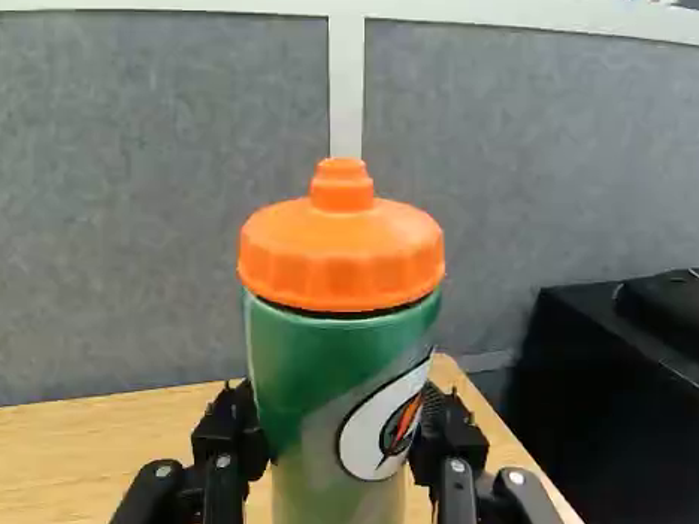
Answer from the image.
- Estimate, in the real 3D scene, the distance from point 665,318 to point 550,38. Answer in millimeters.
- about 396mm
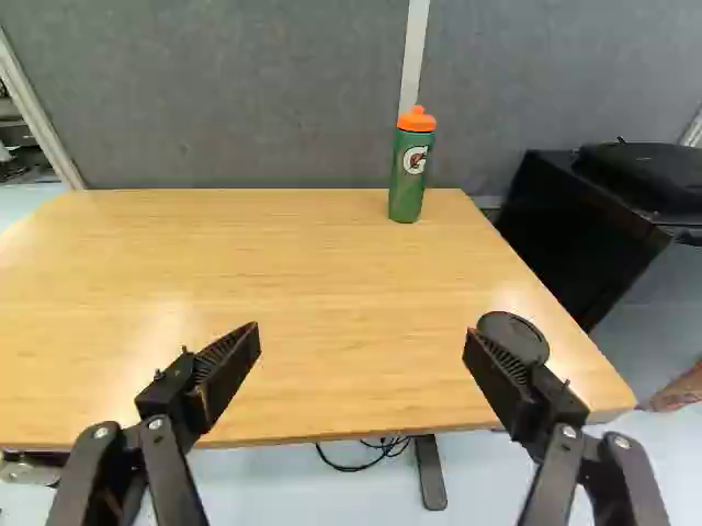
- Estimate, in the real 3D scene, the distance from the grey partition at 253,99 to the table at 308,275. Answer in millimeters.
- about 454mm
